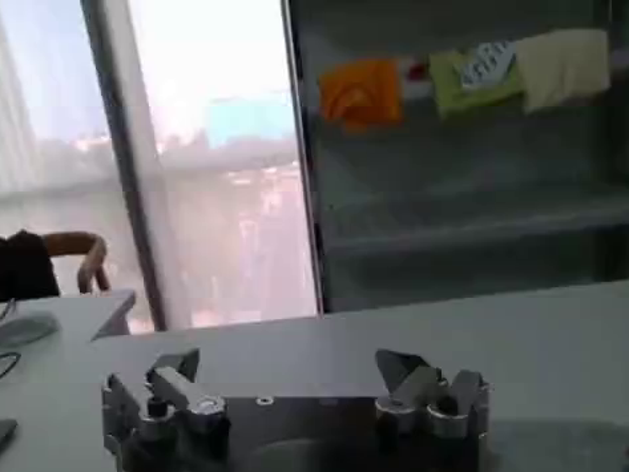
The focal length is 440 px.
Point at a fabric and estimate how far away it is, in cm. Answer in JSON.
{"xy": [563, 56], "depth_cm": 98.1}
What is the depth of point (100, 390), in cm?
50.2
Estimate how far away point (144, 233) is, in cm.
181.4
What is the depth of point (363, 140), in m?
1.42
